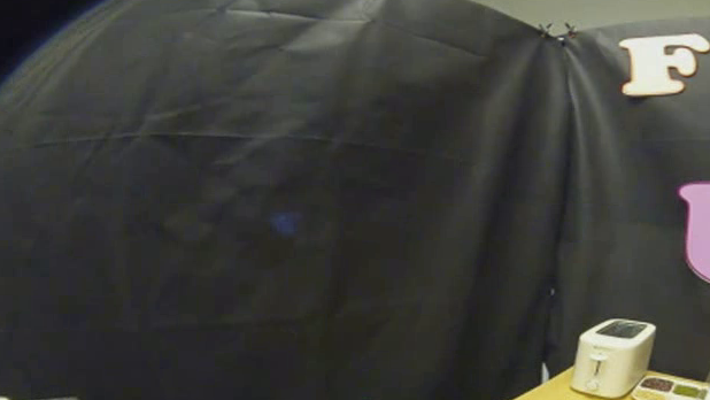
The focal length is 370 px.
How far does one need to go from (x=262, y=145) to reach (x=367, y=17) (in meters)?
0.37

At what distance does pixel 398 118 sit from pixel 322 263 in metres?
0.34

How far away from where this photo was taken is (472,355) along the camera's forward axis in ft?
2.38

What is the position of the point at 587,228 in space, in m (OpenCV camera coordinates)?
(0.562, 0.061, 0.764)

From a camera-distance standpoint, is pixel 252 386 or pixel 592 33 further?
pixel 592 33

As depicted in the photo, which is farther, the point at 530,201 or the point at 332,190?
the point at 530,201

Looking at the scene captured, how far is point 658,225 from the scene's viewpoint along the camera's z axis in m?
0.60

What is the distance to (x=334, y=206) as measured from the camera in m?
0.65

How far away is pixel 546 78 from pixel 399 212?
618 millimetres

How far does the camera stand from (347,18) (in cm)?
67.6

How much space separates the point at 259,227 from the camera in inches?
23.80

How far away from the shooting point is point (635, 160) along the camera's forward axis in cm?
67.0

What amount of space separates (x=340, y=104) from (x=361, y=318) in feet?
1.47

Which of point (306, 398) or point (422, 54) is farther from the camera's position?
point (422, 54)

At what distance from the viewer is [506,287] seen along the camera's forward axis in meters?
0.78

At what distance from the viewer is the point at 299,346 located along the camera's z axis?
601 millimetres

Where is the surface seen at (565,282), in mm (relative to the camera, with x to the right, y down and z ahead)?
(528, 227, 792)

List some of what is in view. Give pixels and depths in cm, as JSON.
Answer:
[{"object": "flat tray", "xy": [669, 391], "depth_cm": 40.4}, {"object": "white toaster", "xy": [614, 359], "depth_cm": 46.6}]
